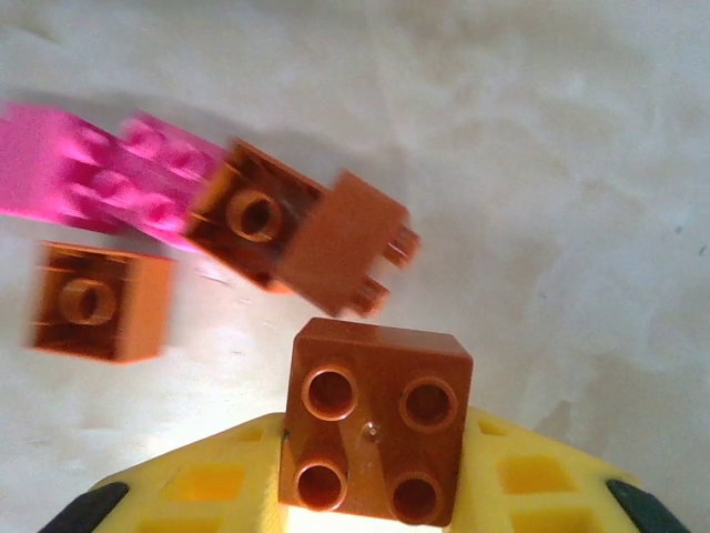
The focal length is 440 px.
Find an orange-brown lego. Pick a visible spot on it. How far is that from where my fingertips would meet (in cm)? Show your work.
Where the fingertips would meet: pixel (358, 436), depth ≈ 9.3 cm
Orange-brown lego: pixel (378, 394), depth ≈ 7.5 cm
Ahead = object depth - fingertip depth = 7.5 - 9.3 = -1.8 cm
Right of the fingertips ≈ 0.3 cm
Down from the fingertips ≈ -1.4 cm
Straight-line distance = √(ahead² + right² + down²) = √((-1.8)² + 0.3² + (-1.4)²) = 2.3 cm
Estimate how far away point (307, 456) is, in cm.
7.4
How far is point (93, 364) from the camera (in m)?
0.147
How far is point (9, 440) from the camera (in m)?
0.149
